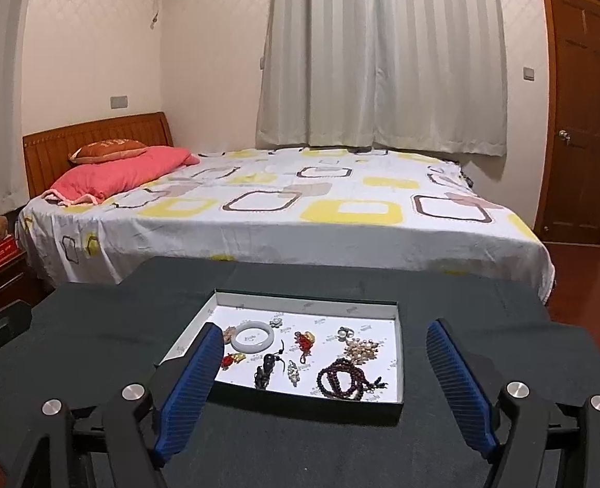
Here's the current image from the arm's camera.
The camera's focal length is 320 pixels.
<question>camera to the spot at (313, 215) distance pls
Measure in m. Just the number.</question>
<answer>0.79</answer>
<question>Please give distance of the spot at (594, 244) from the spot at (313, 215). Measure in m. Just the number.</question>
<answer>2.57</answer>
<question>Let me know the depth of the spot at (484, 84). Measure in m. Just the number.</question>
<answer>1.58</answer>
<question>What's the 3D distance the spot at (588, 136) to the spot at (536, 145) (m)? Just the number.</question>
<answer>0.50</answer>
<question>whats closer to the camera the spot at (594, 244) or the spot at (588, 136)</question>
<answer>spot at (588, 136)</answer>
